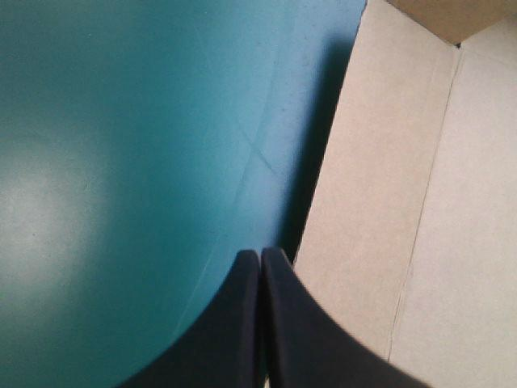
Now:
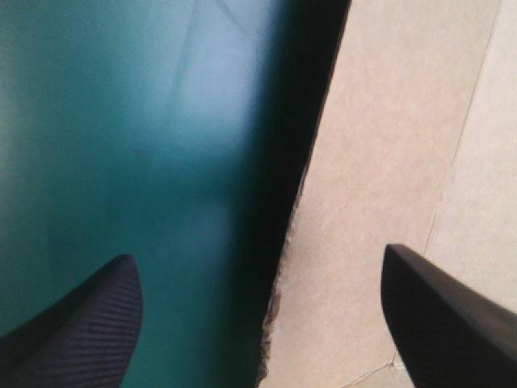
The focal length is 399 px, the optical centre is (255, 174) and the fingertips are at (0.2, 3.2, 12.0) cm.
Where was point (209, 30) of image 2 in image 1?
[256, 170]
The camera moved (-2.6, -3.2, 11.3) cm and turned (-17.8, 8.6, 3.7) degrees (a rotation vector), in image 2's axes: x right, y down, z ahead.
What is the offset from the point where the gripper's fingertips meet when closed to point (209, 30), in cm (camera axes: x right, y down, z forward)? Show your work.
Same point in image 1: (256, 170)
Lens distortion: small
With the camera's turn undone = (256, 170) rotated by (17.8, -8.6, -3.7) degrees = (189, 42)
Disparity in x = 189 - 209 = -20 px
Pixels from centre = 189 - 255 = -66 px
Depth = (focal length * move right - pixels from centre * move ahead) / disparity = (399 * (-2.6) - (-66) * 11.3) / (-20) = (-1037.4 - (-745.8)) / (-20) = -291.6 / (-20) = 14.6 cm
Right of the camera = (x - centre x) * depth / focal length = (209 - 255) * 14.6 / 399 = -1.7 cm
Down from the camera = (y - centre y) * depth / focal length = (30 - 174) * 14.6 / 399 = -5.3 cm
Offset = (right, down, depth) - fingertips = (-1.7, -5.3, 14.6) - (0.2, 3.2, 12.0) = (-1.9, -8.5, 2.6) cm
Would closing now pinch that exact spot? no
